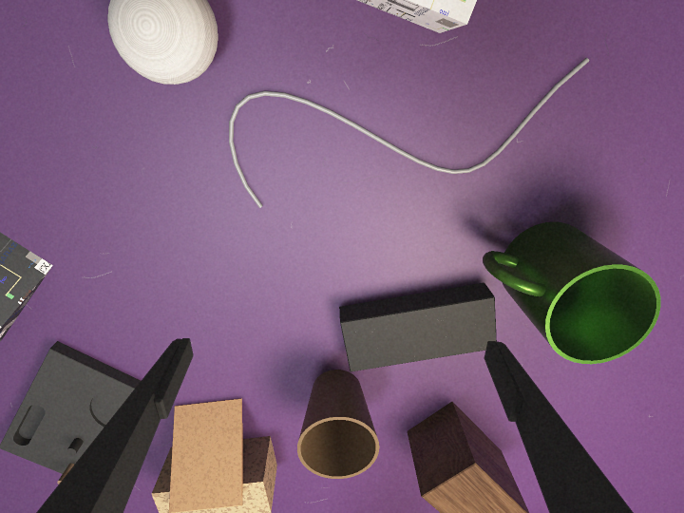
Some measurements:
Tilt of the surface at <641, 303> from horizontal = 90°
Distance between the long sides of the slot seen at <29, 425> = 1.6 cm
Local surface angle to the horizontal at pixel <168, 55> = 35°
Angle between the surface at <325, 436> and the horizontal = 82°
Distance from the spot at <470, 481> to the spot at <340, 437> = 12.2 cm
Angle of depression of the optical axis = 67°
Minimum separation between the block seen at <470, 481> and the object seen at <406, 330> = 7.7 cm
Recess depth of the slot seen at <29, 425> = 0.9 cm
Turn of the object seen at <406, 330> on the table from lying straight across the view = 10°
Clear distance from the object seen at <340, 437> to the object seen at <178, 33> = 27.5 cm
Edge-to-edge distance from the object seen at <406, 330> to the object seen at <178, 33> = 22.0 cm
